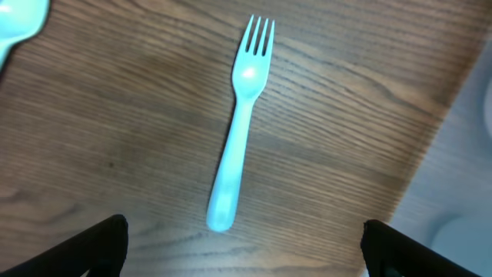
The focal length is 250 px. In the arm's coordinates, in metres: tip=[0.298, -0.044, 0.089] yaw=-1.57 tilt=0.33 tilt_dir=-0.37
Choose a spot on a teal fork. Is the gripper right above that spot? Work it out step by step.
Teal fork: at (240, 122)
Going straight down, the gripper lands at: (230, 166)
Offset right in the image ~ 0.007 m
Offset up in the image ~ 0.032 m
Image right, in the arm's axes = (cos(yaw), sin(yaw)) = (cos(-1.57), sin(-1.57)) = (0.001, -1.000)
Image up, in the arm's axes = (-sin(yaw), cos(yaw)) = (1.000, 0.001)
Move = offset right * image right + offset up * image up = 0.007 * (0.001, -1.000) + 0.032 * (1.000, 0.001) = (0.032, -0.007) m
New position = tip + move = (0.298, -0.044) + (0.032, -0.007) = (0.330, -0.051) m
Length of the move = sqrt(0.032**2 + (-0.007)**2) = 0.033 m
Lined up (within 0.02 m)? 0.033 >= 0.02, so no
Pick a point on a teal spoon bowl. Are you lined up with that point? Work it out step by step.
Teal spoon bowl: at (18, 18)
Going straight down, the gripper lands at: (230, 166)
Offset right in the image ~ -0.133 m
Offset up in the image ~ 0.098 m
Image right, in the arm's axes = (cos(yaw), sin(yaw)) = (cos(-1.57), sin(-1.57)) = (0.001, -1.000)
Image up, in the arm's axes = (-sin(yaw), cos(yaw)) = (1.000, 0.001)
Move = offset right * image right + offset up * image up = -0.133 * (0.001, -1.000) + 0.098 * (1.000, 0.001) = (0.098, 0.133) m
New position = tip + move = (0.298, -0.044) + (0.098, 0.133) = (0.396, 0.089) m
Length of the move = sqrt(0.098**2 + 0.133**2) = 0.165 m
Lined up (within 0.02 m)? 0.165 >= 0.02, so no
